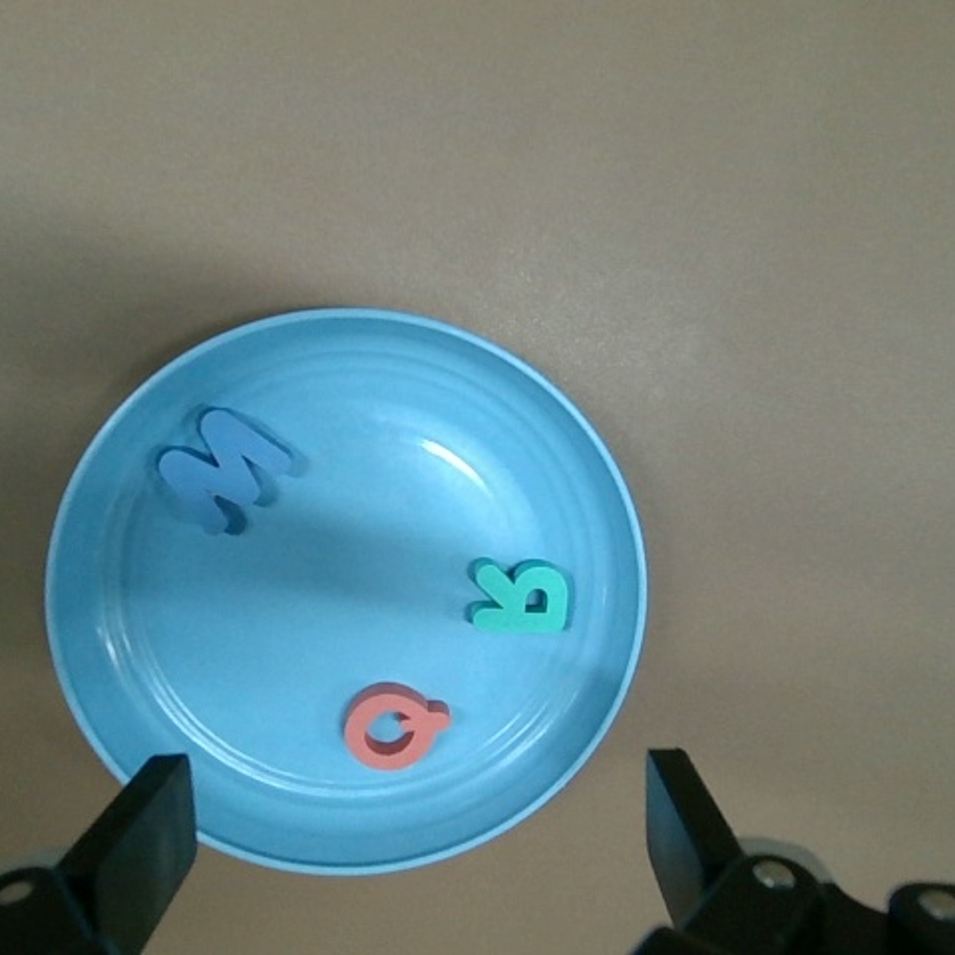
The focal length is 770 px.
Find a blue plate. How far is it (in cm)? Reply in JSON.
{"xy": [221, 621], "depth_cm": 27.1}
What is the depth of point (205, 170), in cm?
24.8
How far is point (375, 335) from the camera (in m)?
0.245
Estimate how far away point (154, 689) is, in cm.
27.0
